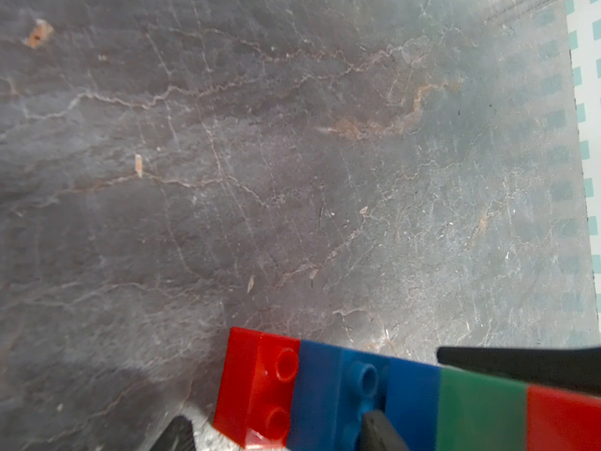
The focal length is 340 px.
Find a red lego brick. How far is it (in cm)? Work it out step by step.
Location: (261, 366)
Endpoints: (220, 384), (291, 397)
Apparent span = sqrt((291 - 220)^2 + (397 - 384)^2) = 72 px
Physical span ≈ 2.4 cm
Distance from the camera = focal length * physical span / apparent span = 340 * 2.4 / 72 = 11.3 cm
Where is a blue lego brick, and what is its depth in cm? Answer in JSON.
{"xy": [342, 376], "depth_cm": 9.9}
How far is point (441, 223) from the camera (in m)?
0.225
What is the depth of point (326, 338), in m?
0.149
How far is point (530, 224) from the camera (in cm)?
34.4
